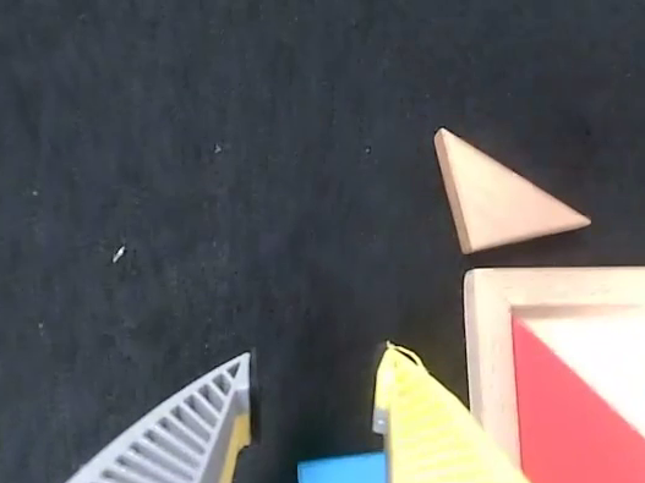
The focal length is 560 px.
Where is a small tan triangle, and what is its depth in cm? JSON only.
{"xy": [499, 208], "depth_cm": 15.0}
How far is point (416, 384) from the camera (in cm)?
11.8
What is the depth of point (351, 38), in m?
0.16
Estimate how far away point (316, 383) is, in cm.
14.9
